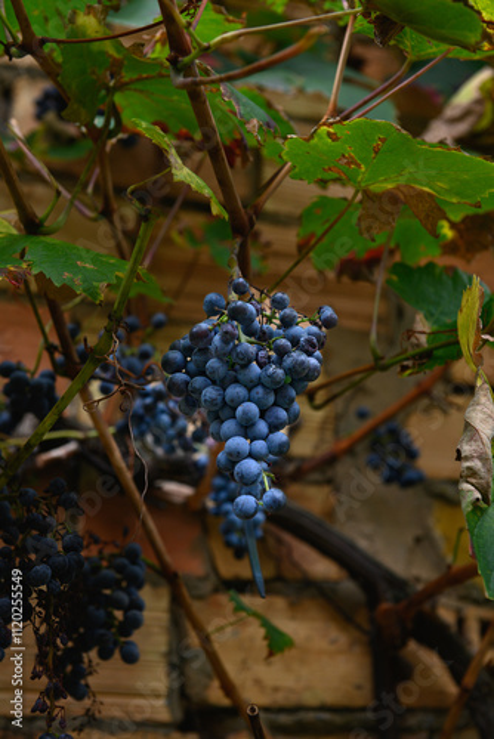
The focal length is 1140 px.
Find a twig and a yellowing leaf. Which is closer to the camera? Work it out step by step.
Twig: pixel (265, 30), depth: about 64.6 cm
Yellowing leaf: pixel (471, 324), depth: about 72.4 cm
Depths: 64.6 < 72.4
Closer to the camera: twig
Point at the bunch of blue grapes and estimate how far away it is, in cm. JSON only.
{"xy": [247, 385], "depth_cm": 67.0}
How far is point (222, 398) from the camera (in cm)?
67.4
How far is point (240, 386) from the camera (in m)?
0.669
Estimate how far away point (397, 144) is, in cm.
73.3
